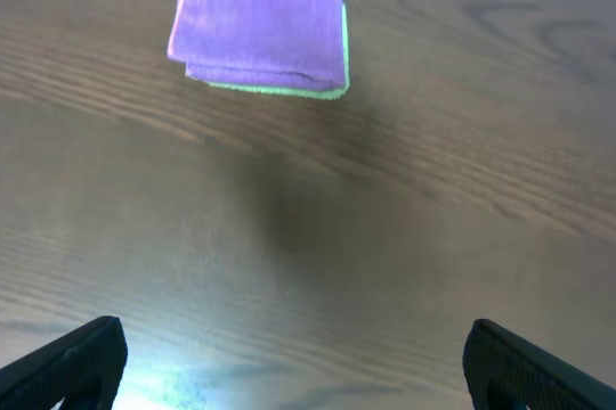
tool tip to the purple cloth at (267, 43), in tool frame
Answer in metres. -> 0.022 m left, 0.057 m up, 0.289 m forward
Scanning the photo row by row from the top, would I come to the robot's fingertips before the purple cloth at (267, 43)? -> no
